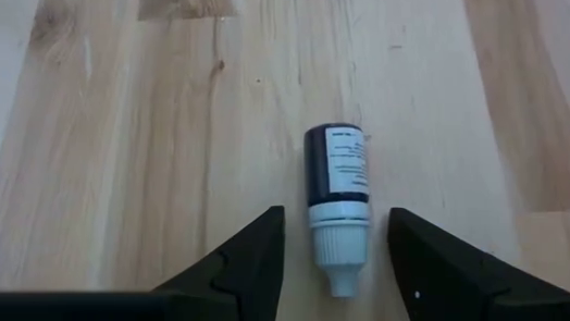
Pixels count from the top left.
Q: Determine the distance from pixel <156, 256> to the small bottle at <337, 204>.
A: Approximately 6.2 cm.
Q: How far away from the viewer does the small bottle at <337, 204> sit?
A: Roughly 9.8 cm.
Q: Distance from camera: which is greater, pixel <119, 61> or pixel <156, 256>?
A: Pixel <119, 61> is more distant.
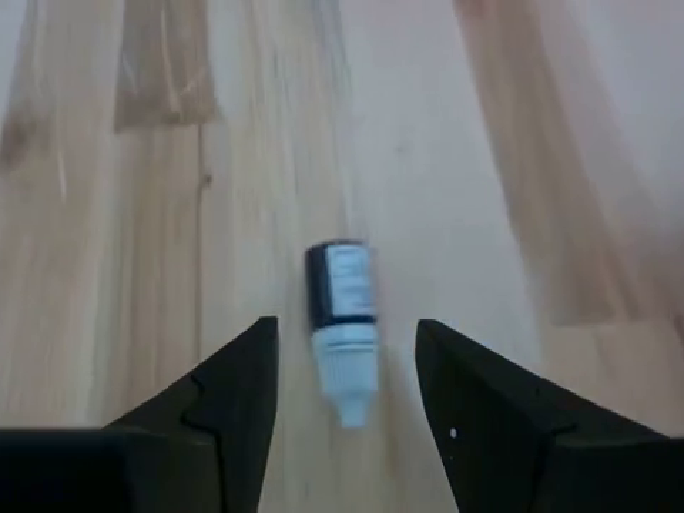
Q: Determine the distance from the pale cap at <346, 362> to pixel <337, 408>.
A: Approximately 1.7 cm.
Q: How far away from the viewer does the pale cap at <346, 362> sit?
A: Roughly 12.1 cm.
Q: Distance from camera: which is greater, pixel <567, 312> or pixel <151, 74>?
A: Pixel <151, 74> is more distant.
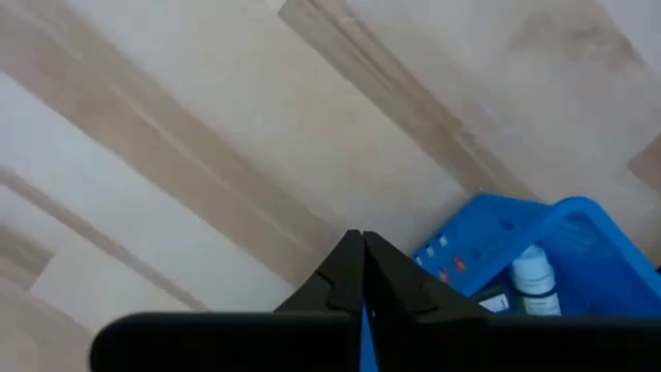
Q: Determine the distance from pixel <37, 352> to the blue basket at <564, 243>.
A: Approximately 25.9 cm.
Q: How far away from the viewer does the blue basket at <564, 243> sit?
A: Roughly 13.0 cm.
